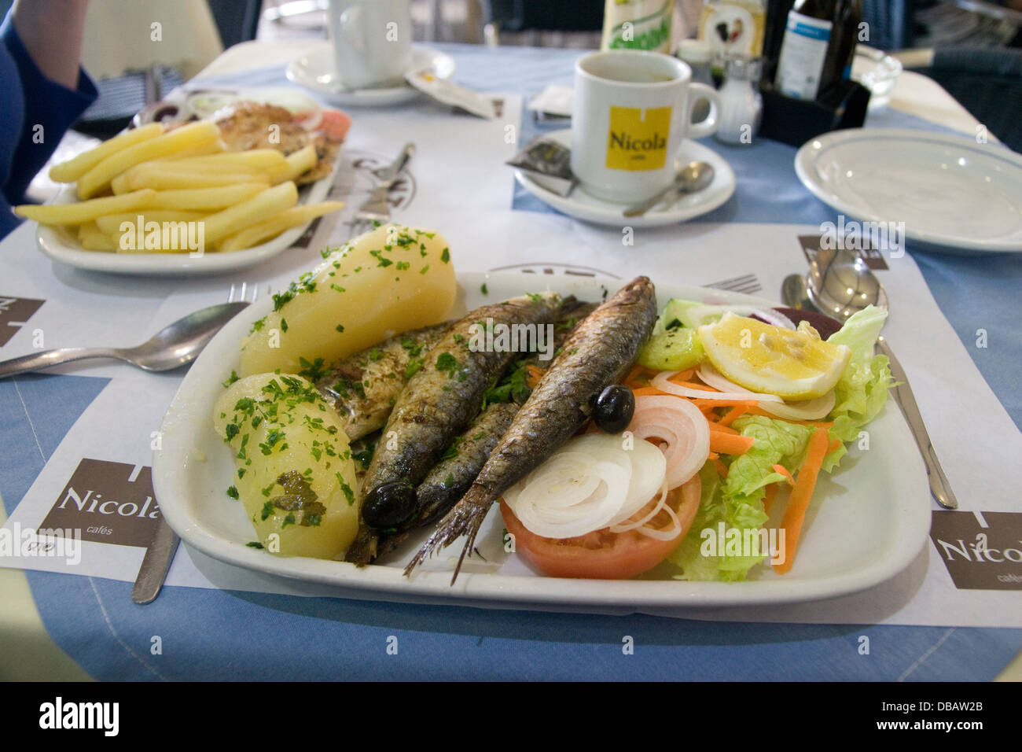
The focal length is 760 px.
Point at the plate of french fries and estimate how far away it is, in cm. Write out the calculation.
Location: (184, 197)
Endpoints: (19, 213), (331, 176)
Size in pixels = √((331 − 19)² + (213 − 176)²) = 314 px
Real size ≈ 17.9 cm
Distance = focal length × real size ÷ size in pixels = 760 × 17.9 ÷ 314 = 43.3 cm
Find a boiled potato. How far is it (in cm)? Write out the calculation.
Location: (354, 302)
Endpoints: (241, 361), (448, 251)
Size in pixels = √((448 − 241)² + (361 − 251)²) = 234 px
Real size ≈ 11.0 cm
Distance = focal length × real size ÷ size in pixels = 760 × 11.0 ÷ 234 = 35.7 cm
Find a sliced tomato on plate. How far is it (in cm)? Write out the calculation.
Location: (605, 543)
Endpoints: (520, 553), (691, 526)
Size in pixels = √((691 − 520)² + (553 − 526)²) = 173 px
Real size ≈ 6.3 cm
Distance = focal length × real size ÷ size in pixels = 760 × 6.3 ÷ 173 = 27.7 cm
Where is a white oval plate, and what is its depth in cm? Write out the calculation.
Location: (827, 555)
Endpoints: (152, 476), (925, 531)
Size in pixels = √((925 − 152)² + (531 − 476)²) = 775 px
Real size ≈ 29.6 cm
Distance = focal length × real size ÷ size in pixels = 760 × 29.6 ÷ 775 = 29.0 cm
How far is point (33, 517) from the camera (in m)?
0.299
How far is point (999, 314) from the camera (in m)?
0.423
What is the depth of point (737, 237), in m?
0.485
